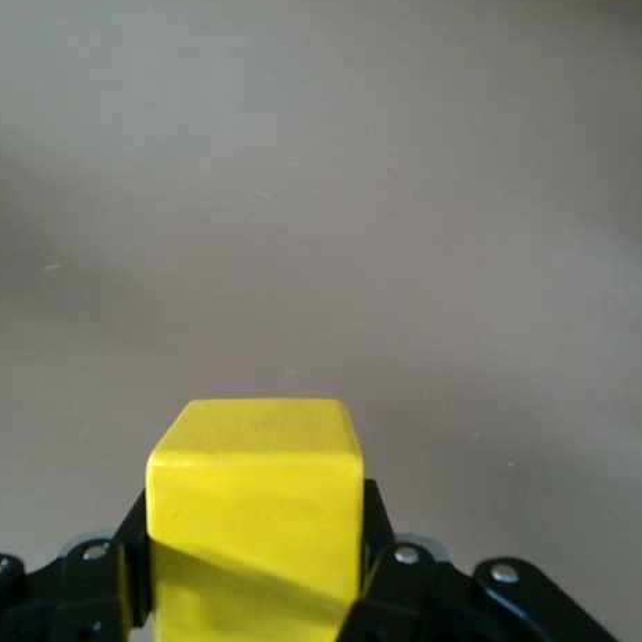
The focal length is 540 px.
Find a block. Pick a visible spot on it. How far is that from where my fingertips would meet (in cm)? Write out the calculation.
Where the fingertips would meet: at (267, 507), depth ≈ 16.4 cm
Block: at (254, 480), depth ≈ 11.9 cm
Forward = object depth − fingertip depth = 11.9 − 16.4 = -4.5 cm
Right of the fingertips ≈ 0.0 cm
Down from the fingertips ≈ -2.3 cm
Total distance = √(forward² + right² + down²) = √((-4.5)² + 0.0² + (-2.3)²) = 5.1 cm
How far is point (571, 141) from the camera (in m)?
0.378
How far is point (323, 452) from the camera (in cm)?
12.2
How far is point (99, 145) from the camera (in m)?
0.423
